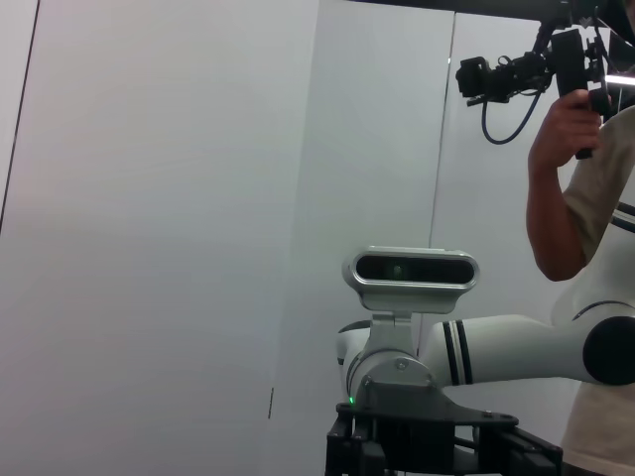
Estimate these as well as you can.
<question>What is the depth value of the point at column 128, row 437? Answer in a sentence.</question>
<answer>The range from the camera to the point at column 128, row 437 is 0.82 m.</answer>
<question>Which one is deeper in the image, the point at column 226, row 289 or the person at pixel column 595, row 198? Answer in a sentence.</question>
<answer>For the person at pixel column 595, row 198 versus the point at column 226, row 289, the deeper object is the person at pixel column 595, row 198.</answer>
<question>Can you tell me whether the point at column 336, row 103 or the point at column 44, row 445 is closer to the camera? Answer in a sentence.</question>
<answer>Out of the point at column 336, row 103 and the point at column 44, row 445, closest to the camera is the point at column 44, row 445.</answer>
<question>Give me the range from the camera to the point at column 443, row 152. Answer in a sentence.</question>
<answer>The range from the camera to the point at column 443, row 152 is 1.50 m.</answer>
